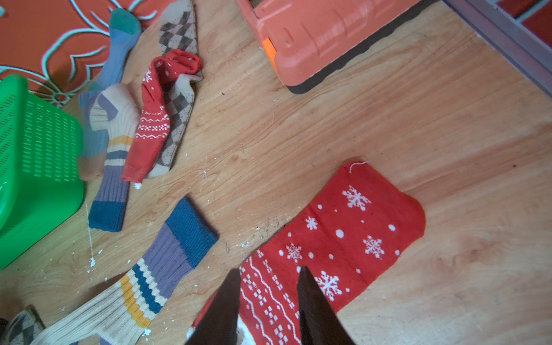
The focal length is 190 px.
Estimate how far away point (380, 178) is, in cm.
17.6
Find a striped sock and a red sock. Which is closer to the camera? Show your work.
Striped sock: pixel (113, 111), depth ≈ 33.4 cm
Red sock: pixel (181, 62), depth ≈ 29.1 cm
Compare the depths: 29.1 < 33.4
Answer: red sock
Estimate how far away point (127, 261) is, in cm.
27.9
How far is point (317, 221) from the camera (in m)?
0.186
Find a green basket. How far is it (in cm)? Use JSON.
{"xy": [41, 134], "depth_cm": 31.4}
